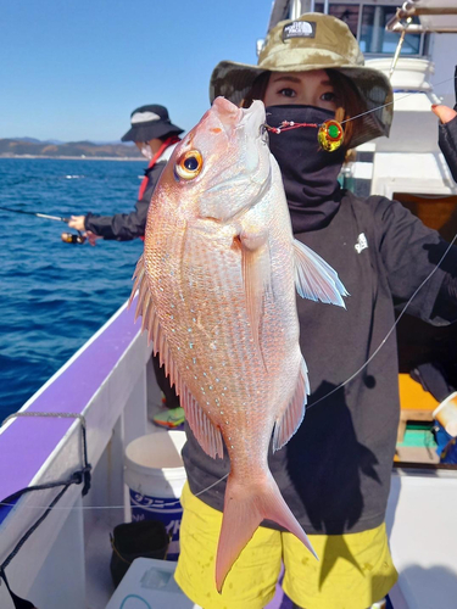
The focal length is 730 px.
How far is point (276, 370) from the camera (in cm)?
108.8
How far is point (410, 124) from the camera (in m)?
2.68
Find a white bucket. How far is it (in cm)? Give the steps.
Pixel: (157, 481)
Edge pixels: (151, 434), (168, 559)
Size in the image = √((168 - 151)² + (559 - 434)²) = 126 px
Physical size ≈ 34.2 cm
Distance = focal length × physical size / size in the image = 730 × 34.2 / 126 = 198.1 cm
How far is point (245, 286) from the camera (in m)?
1.06
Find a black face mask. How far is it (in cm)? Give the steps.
Pixel: (306, 166)
Edge pixels: (291, 105), (319, 228)
Size in the image = √((319 - 291)² + (228 - 105)²) = 126 px
Physical size ≈ 23.0 cm
Distance = focal length × physical size / size in the image = 730 × 23.0 / 126 = 133.3 cm
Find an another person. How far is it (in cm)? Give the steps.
Pixel: (134, 223)
Edge pixels: (137, 109), (156, 423)
Size in the image = √((156 - 137)² + (423 - 109)²) = 315 px
Physical size ≈ 144.7 cm
Distance = focal length × physical size / size in the image = 730 × 144.7 / 315 = 335.3 cm
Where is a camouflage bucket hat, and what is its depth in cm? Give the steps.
Pixel: (307, 56)
Edge pixels: (222, 61), (390, 88)
Size in the image = √((390 - 222)² + (88 - 61)²) = 170 px
Physical size ≈ 31.9 cm
Distance = focal length × physical size / size in the image = 730 × 31.9 / 170 = 137.0 cm
